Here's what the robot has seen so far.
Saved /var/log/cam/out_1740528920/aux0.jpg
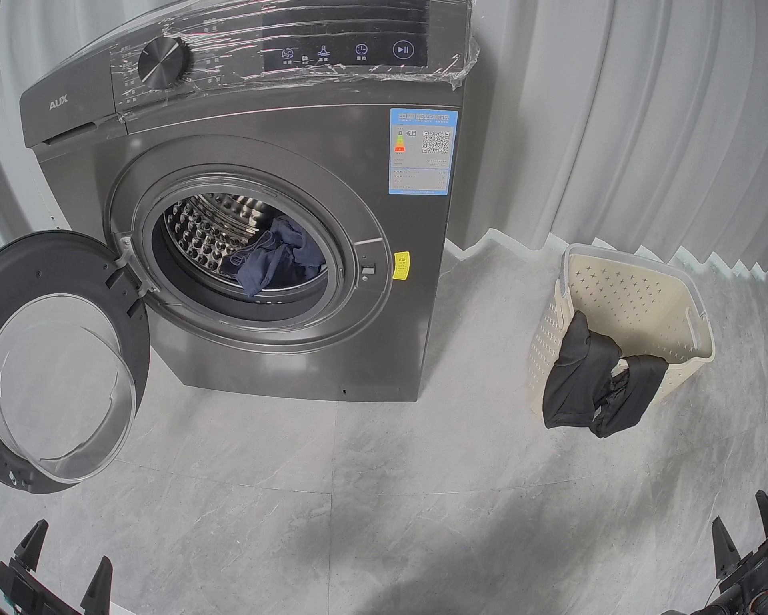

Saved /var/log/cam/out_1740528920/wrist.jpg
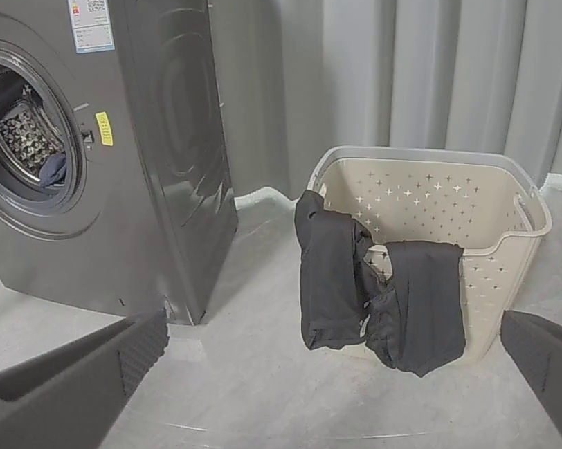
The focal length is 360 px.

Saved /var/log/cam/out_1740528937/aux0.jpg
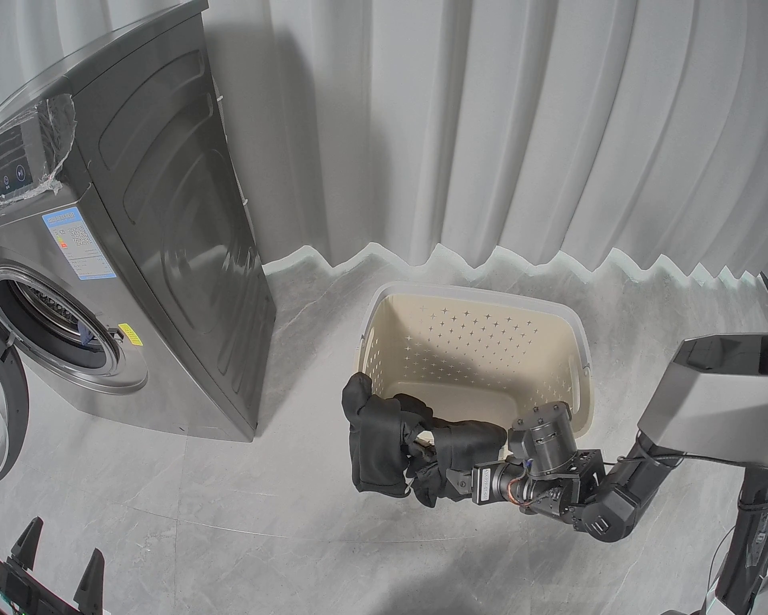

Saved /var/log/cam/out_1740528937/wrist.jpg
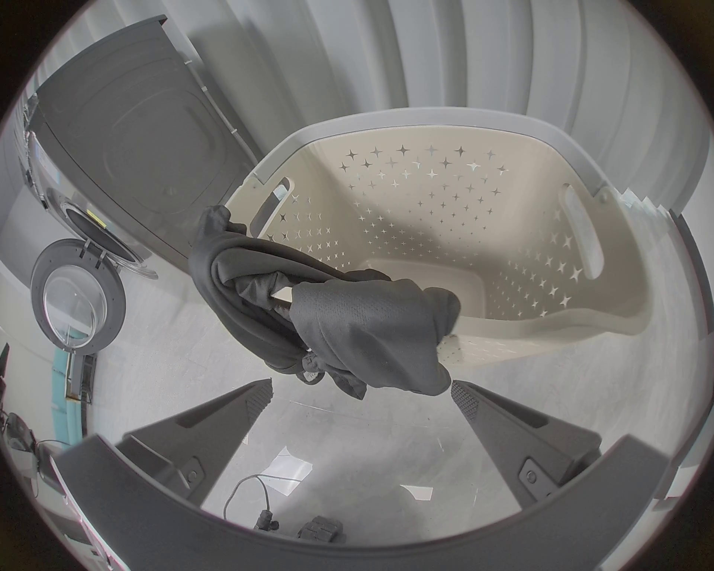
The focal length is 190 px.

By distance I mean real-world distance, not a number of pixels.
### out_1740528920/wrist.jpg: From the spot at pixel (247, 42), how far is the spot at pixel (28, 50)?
About 62.6 cm

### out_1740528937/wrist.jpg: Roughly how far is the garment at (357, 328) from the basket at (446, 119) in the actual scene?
About 27.3 cm

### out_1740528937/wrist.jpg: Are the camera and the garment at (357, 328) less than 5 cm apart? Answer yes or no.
No

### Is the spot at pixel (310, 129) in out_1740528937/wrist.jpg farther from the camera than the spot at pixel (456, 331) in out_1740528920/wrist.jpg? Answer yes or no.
No

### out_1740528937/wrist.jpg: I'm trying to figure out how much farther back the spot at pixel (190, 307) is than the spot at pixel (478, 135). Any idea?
About 50.3 cm

